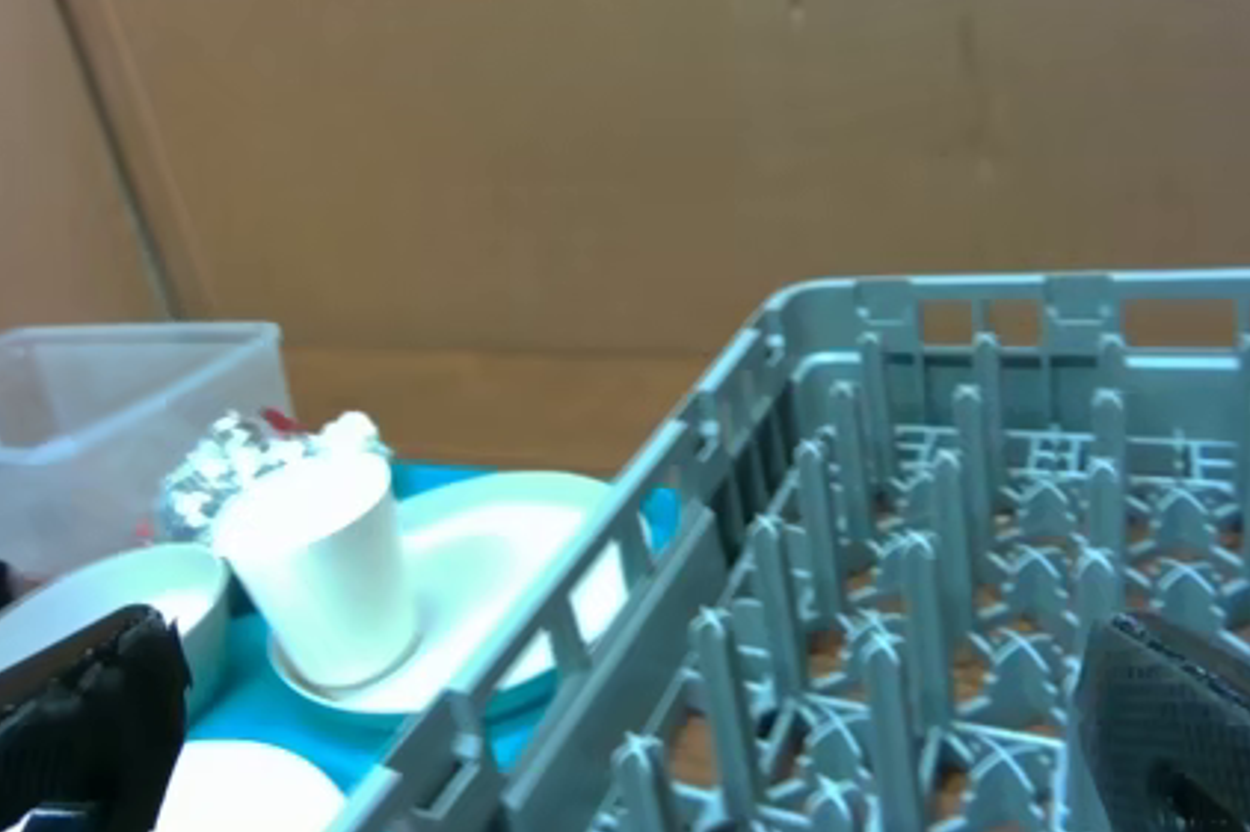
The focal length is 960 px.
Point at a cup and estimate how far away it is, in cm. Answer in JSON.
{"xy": [306, 534], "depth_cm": 39.9}
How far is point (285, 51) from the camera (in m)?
0.83
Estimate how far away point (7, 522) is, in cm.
56.5
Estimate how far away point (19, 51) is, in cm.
96.7
